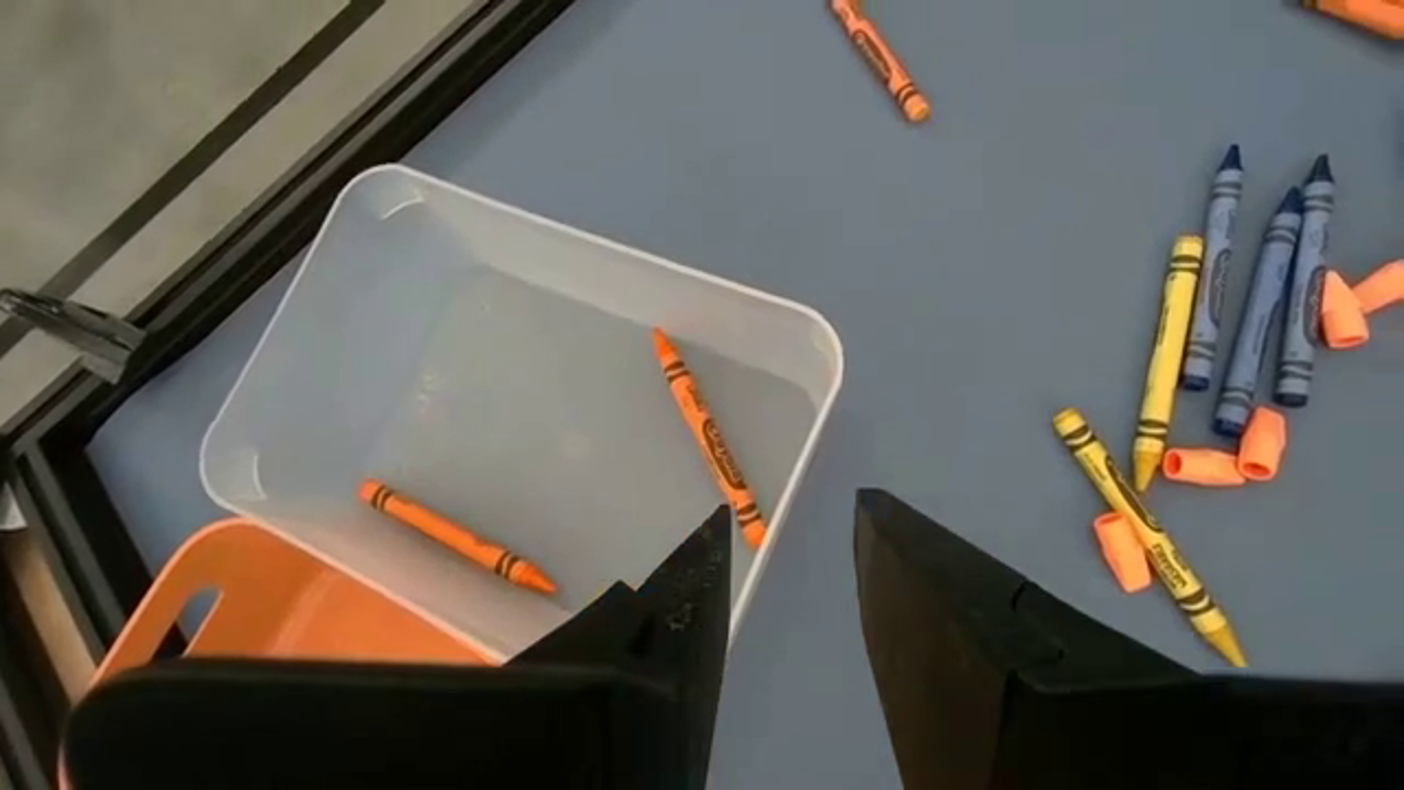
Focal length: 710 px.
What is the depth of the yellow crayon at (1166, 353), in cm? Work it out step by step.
Actual size ≈ 9.3 cm
Endpoints: (1140, 491), (1190, 234)
Apparent size = √((1190 - 1140)² + (491 - 234)²) = 262 px
Depth = focal length · actual size / apparent size = 710 · 9.3 / 262 = 25.2 cm
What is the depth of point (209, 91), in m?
1.504
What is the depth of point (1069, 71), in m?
0.278
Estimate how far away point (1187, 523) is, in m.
0.232
